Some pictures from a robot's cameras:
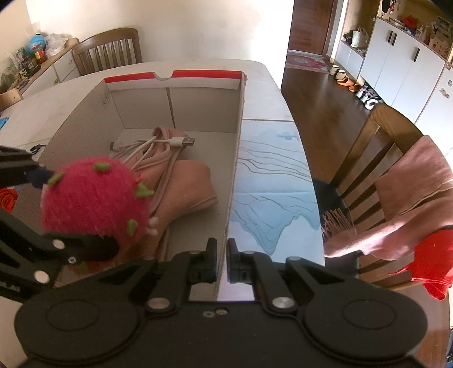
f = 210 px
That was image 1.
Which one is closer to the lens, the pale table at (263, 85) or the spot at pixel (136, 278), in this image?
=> spot at pixel (136, 278)
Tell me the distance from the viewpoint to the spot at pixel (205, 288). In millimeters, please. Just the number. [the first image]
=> 197
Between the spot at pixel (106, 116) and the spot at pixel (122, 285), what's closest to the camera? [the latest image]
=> spot at pixel (122, 285)
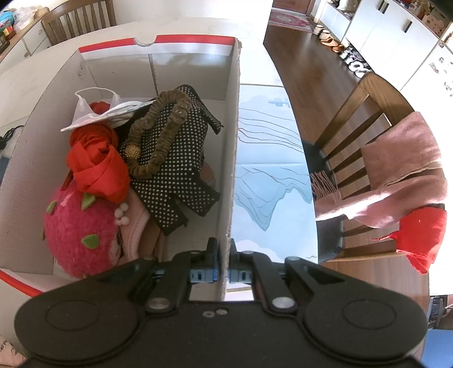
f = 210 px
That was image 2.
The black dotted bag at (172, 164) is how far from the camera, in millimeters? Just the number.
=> 158
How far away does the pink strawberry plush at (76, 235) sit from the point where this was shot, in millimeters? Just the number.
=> 125
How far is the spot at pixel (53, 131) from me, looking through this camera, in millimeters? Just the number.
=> 158
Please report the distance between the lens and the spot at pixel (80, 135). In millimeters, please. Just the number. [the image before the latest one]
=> 226
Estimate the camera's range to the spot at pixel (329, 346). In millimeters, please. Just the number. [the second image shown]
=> 36
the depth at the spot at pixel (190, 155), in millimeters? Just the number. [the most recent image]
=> 160
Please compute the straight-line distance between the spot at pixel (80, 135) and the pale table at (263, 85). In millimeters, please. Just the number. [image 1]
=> 413
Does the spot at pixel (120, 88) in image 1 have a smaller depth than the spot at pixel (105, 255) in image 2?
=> No
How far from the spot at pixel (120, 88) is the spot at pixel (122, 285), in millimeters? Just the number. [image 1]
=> 305
